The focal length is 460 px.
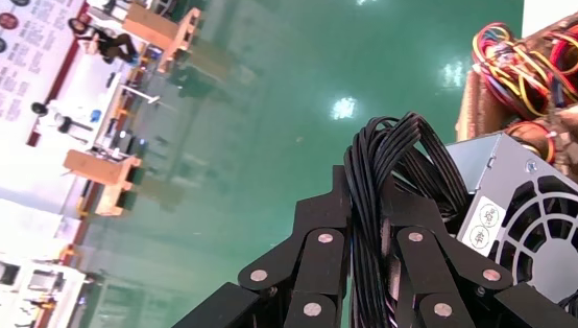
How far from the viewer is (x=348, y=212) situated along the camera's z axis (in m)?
0.139

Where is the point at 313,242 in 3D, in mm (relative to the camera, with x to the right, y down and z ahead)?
(7, 21, 122)

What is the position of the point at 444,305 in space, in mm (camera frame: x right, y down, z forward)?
(33, 30, 93)

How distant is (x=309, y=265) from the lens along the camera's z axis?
4.38 inches

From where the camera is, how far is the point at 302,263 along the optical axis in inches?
4.42

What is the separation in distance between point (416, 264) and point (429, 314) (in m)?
0.019

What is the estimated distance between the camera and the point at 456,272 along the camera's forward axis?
0.108 m

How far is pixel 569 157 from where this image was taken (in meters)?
0.404

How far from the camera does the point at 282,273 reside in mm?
111

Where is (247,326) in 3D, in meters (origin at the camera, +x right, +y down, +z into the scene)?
(-0.009, 0.035, 0.099)

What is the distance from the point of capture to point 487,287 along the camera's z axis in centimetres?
10.1

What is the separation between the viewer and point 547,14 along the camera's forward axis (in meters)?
0.665

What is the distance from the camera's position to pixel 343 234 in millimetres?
129

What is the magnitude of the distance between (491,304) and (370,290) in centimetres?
4.5
